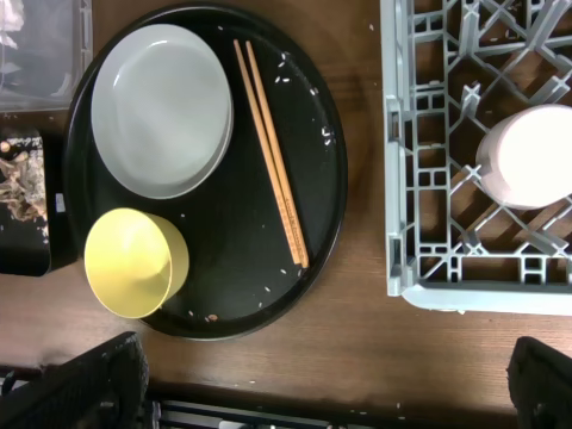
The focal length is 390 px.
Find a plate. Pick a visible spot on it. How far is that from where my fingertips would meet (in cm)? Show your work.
Where the fingertips would meet: pixel (324, 355), depth ≈ 9.5 cm
Plate: pixel (160, 103), depth ≈ 44.3 cm
Forward = object depth − fingertip depth = 44.3 − 9.5 = 34.8 cm
Right of the fingertips ≈ -19.0 cm
Down from the fingertips ≈ -16.2 cm
Distance = √(forward² + right² + down²) = √(34.8² + (-19.0)² + (-16.2)²) = 42.8 cm
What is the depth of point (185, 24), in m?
0.42
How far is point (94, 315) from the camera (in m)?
0.51
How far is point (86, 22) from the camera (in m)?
0.47
